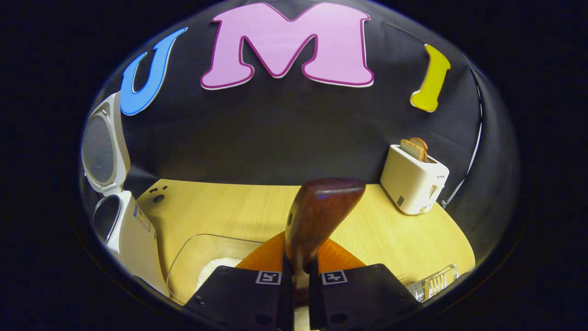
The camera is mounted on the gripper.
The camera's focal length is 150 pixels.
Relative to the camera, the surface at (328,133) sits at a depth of 34.4 centimeters.
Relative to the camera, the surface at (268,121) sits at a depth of 31.0 centimeters.
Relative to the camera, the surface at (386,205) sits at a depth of 37.4 centimeters.
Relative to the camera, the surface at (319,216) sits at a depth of 6.5 centimeters.
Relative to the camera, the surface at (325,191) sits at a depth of 6.3 centimeters.
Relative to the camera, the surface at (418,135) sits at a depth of 36.2 centimeters.
